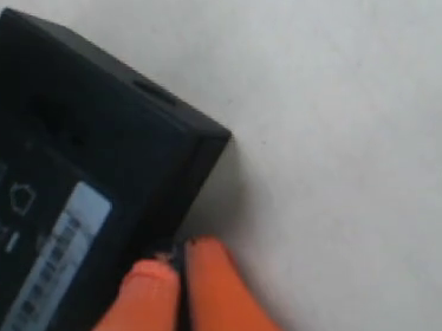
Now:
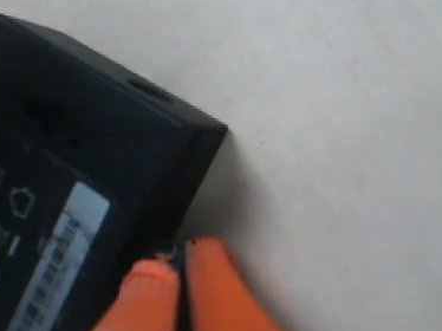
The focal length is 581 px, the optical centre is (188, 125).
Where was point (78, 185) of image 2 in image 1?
[80, 184]
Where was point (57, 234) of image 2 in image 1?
[56, 233]
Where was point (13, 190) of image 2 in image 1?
[14, 186]
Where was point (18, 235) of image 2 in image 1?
[17, 232]
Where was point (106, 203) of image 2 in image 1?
[108, 204]
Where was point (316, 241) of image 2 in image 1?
[315, 243]
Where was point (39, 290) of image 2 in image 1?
[36, 287]
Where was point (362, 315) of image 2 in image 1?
[359, 317]
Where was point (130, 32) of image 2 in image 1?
[134, 29]
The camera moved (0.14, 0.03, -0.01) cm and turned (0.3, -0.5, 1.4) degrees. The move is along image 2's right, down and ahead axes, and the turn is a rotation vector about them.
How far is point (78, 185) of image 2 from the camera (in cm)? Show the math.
Match in image 1: (80, 184)
Lens distortion: small
With the camera's turn undone = (80, 184) rotated by (-0.3, 0.5, -1.4) degrees = (87, 190)
Shift in x = 87 - 78 = 9 px, too small to triangulate
Depth ≈ 11.0 cm
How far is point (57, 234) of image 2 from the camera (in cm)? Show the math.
Match in image 1: (56, 233)
Lens distortion: small
With the camera's turn undone = (56, 233) rotated by (-0.3, 0.5, -1.4) degrees = (64, 239)
Shift in x = 64 - 57 = 7 px, too small to triangulate
Depth ≈ 11.2 cm
